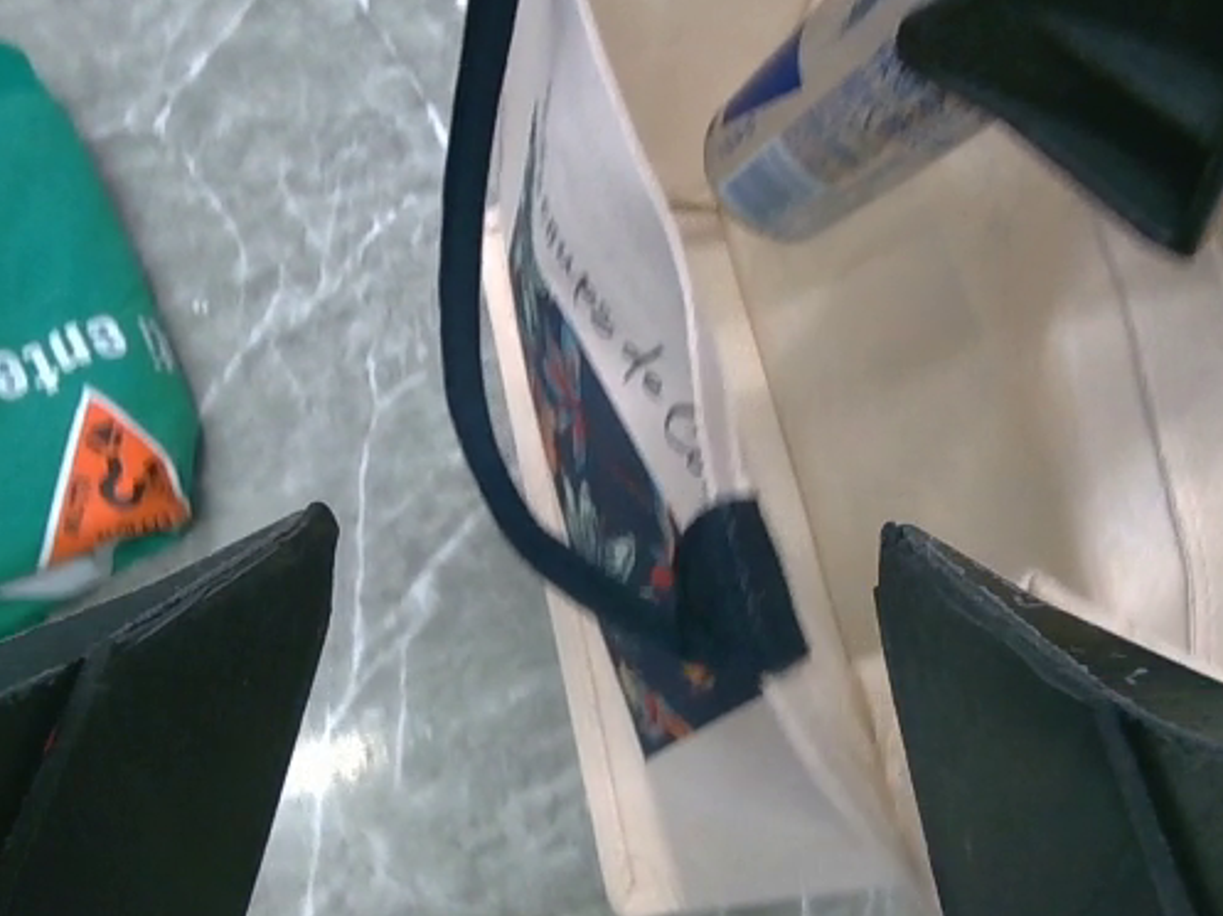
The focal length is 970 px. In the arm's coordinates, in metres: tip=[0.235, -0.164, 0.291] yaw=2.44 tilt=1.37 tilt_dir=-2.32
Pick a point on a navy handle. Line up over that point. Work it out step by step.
Navy handle: pixel (468, 296)
Going straight down, the gripper lands at: (488, 783)
Error right in the picture: about -0.027 m
Error up in the picture: about 0.141 m
Picture right, in the arm's axes = (cos(yaw), sin(yaw)) = (cos(2.44), sin(2.44)) = (-0.764, 0.645)
Picture up, in the arm's axes = (-sin(yaw), cos(yaw)) = (-0.645, -0.764)
Move = error right * picture right + error up * picture up = -0.027 * (-0.764, 0.645) + 0.141 * (-0.645, -0.764) = (-0.070, -0.125) m
Goal = tip + move = (0.235, -0.164) + (-0.070, -0.125) = (0.165, -0.289) m
Length of the move = sqrt((-0.070)^2 + (-0.125)^2) = 0.143 m
Lined up already (within 0.02 m)? 0.143 >= 0.02, so no
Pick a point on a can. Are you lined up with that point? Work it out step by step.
Can: pixel (879, 50)
Going straight down, the gripper lands at: (488, 783)
Error right in the picture: about 0.062 m
Error up in the picture: about 0.127 m
Picture right, in the arm's axes = (cos(yaw), sin(yaw)) = (cos(2.44), sin(2.44)) = (-0.764, 0.645)
Picture up, in the arm's axes = (-sin(yaw), cos(yaw)) = (-0.645, -0.764)
Move = error right * picture right + error up * picture up = 0.062 * (-0.764, 0.645) + 0.127 * (-0.645, -0.764) = (-0.129, -0.057) m
Goal = tip + move = (0.235, -0.164) + (-0.129, -0.057) = (0.106, -0.221) m
Length of the move = sqrt((-0.129)^2 + (-0.057)^2) = 0.141 m
Lined up (within 0.02 m)? 0.141 >= 0.02, so no
